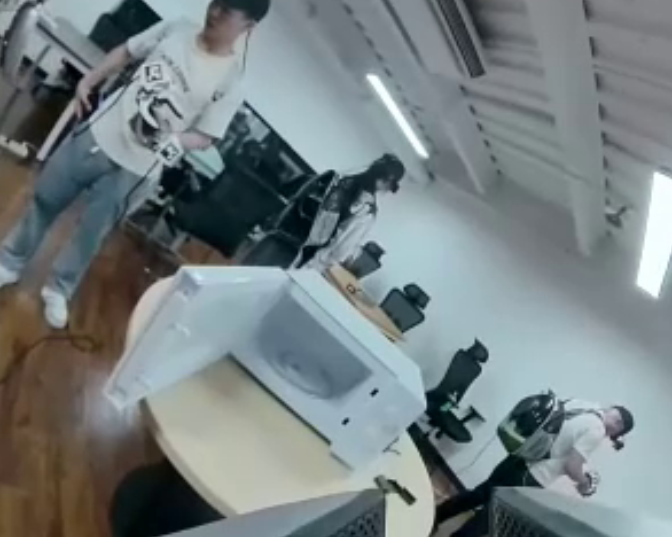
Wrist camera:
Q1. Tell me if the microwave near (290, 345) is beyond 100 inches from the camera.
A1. no

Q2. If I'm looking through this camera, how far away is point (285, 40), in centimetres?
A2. approx. 372.8 centimetres

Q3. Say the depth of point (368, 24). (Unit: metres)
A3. approx. 3.437 metres

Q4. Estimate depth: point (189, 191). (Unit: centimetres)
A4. approx. 247.6 centimetres

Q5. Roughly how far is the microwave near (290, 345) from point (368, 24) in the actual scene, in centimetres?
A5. approx. 373.7 centimetres

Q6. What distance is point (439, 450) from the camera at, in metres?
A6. approx. 3.025 metres

